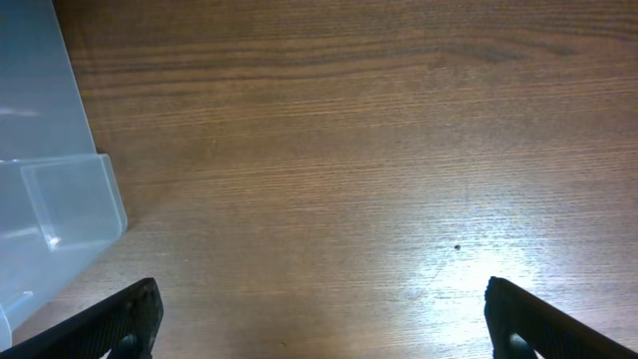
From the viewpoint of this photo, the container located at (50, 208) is 0.272 meters away.
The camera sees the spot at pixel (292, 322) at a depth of 0.292 meters.
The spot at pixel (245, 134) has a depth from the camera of 0.256 meters.
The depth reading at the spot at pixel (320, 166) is 0.260 meters.
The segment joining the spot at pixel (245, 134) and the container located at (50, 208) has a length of 0.181 meters.
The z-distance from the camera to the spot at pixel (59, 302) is 0.292 meters.
